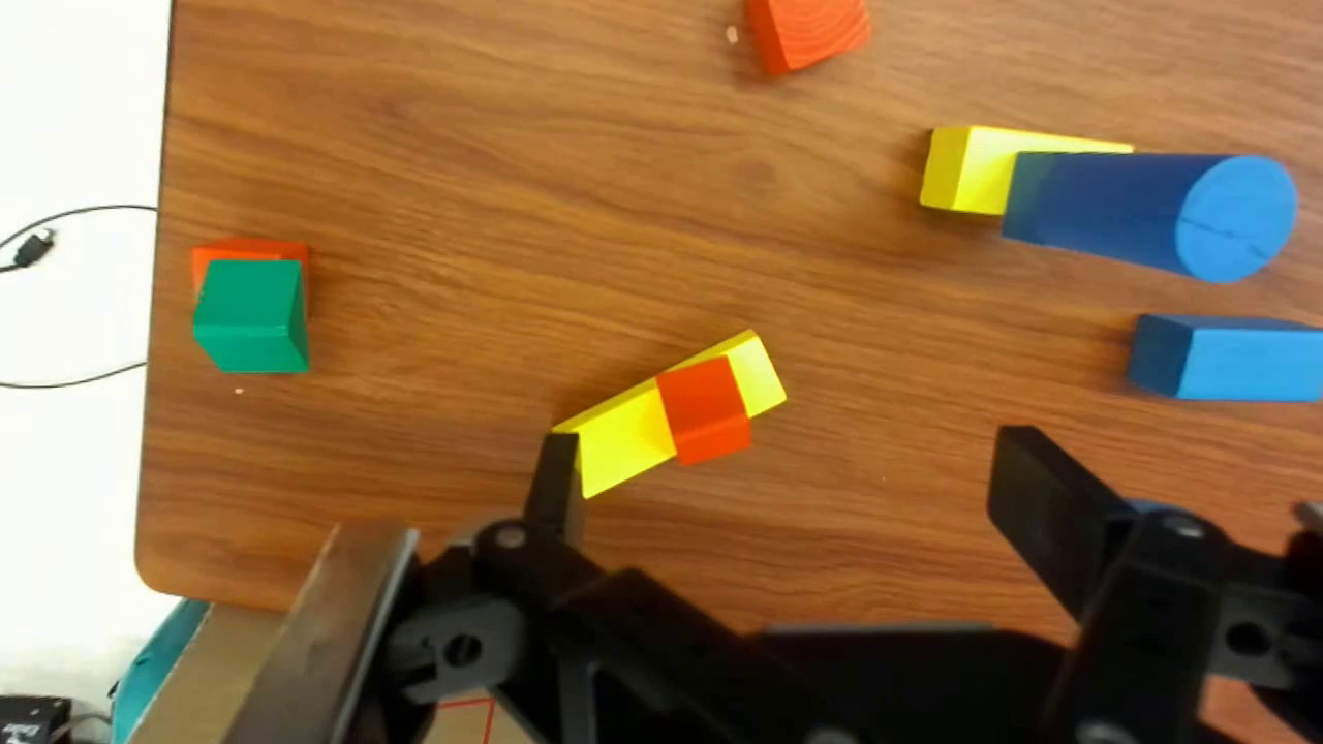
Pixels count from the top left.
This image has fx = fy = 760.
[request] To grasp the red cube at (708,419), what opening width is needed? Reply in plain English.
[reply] Approximately 28 mm.
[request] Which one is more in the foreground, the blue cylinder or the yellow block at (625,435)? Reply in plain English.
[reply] The blue cylinder is in front.
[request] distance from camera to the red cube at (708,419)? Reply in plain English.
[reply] Roughly 275 mm from the viewpoint.
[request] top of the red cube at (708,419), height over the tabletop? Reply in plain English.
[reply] Its top is 42 mm up.
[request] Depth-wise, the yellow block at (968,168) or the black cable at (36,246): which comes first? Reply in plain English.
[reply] The yellow block is closer to the camera.
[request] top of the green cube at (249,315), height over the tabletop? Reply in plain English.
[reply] It reaches 50 mm.
